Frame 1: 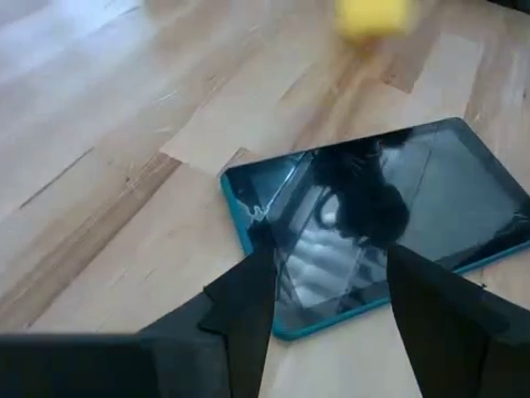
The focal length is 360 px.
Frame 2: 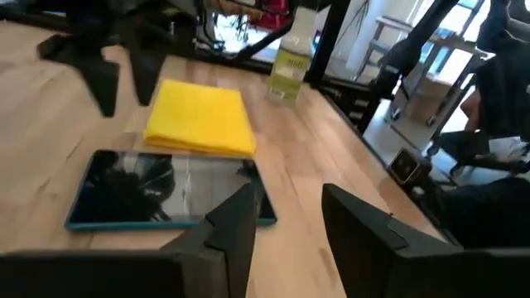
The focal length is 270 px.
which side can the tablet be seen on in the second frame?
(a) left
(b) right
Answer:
a
